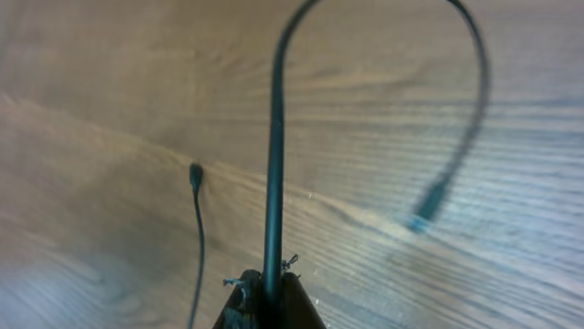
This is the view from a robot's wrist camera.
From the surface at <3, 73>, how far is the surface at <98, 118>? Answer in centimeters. around 30.7 centimeters
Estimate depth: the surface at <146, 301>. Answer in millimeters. around 356 millimeters
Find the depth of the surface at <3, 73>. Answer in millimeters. around 599 millimeters
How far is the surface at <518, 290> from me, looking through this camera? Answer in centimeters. around 23.9 centimeters
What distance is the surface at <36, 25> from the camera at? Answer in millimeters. around 591 millimeters
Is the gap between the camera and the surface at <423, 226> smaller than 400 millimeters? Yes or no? yes
